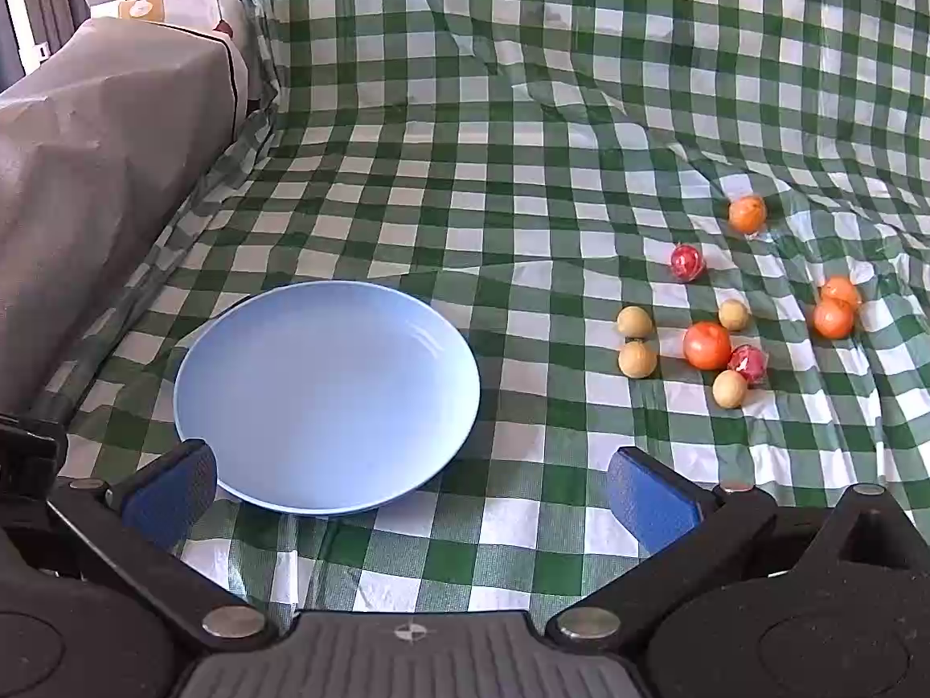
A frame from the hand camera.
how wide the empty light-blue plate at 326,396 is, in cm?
About 18.9 cm across.

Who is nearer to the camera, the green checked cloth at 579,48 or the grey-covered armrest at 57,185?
The grey-covered armrest is nearer the lens.

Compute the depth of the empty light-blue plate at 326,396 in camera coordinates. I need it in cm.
Estimated at 38.1 cm.

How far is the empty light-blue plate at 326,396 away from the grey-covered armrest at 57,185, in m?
Approximately 0.246 m.

